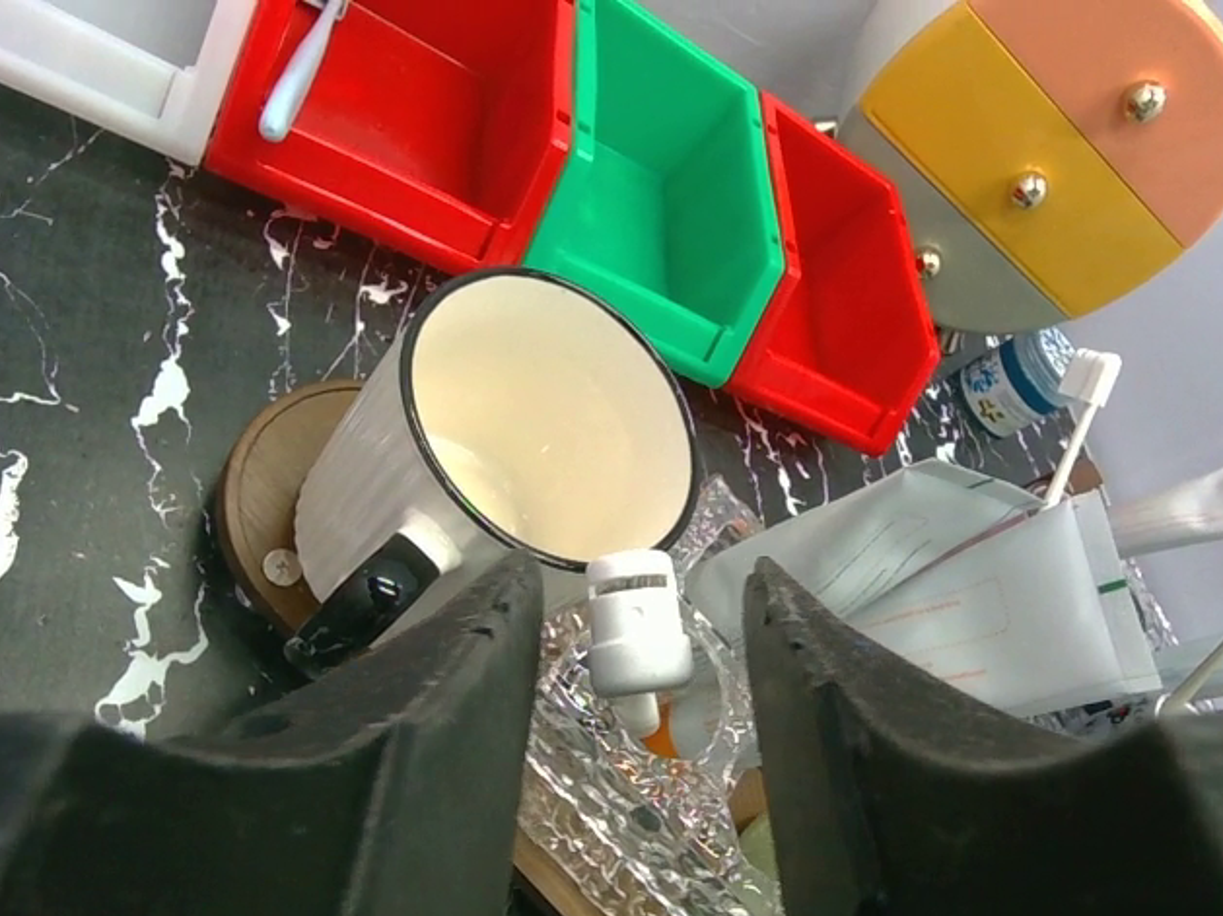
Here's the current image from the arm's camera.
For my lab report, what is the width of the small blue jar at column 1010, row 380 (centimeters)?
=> 8.6 cm
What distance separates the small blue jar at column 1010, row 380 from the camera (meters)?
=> 0.615 m
